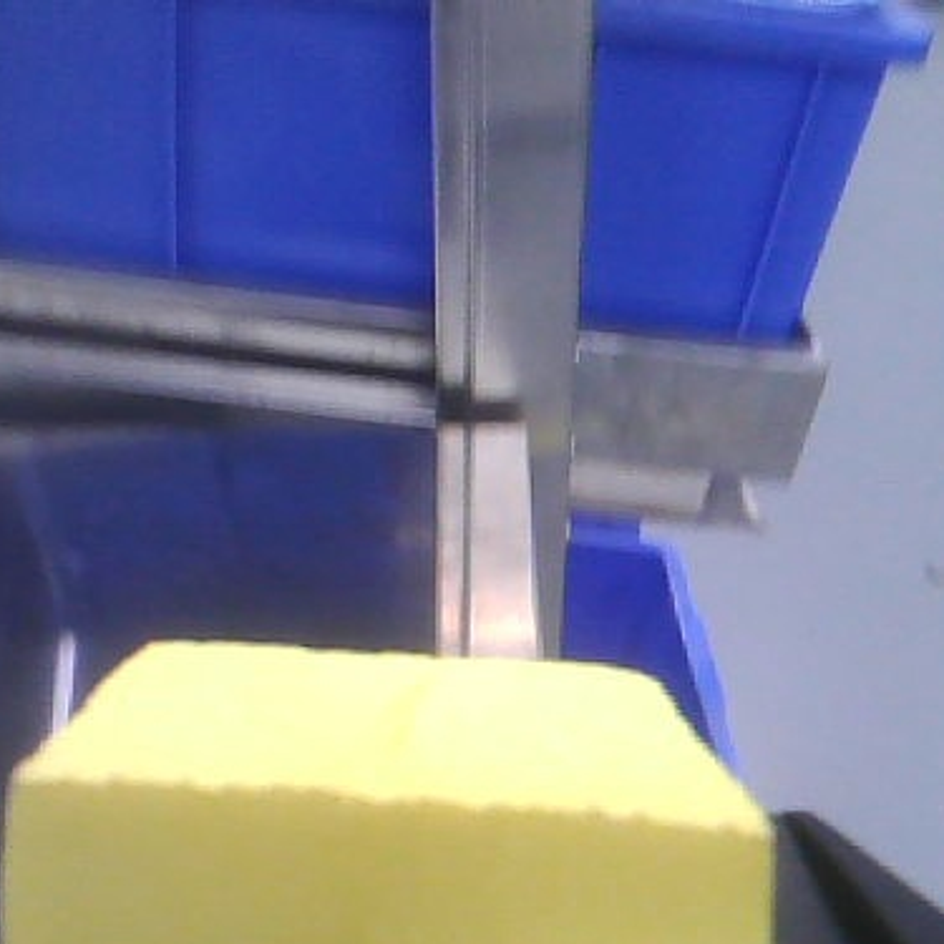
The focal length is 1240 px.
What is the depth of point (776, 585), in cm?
158.4
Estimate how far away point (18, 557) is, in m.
0.484
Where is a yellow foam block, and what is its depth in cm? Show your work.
Location: (378, 930)
Endpoints: (6, 926), (769, 926)
Span in the image = 769 - 6 = 763 px
Real span ≈ 4.9 cm
Depth = focal length · real span / span in the image = 1240 · 4.9 / 763 = 8.0 cm
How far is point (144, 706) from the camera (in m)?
0.093
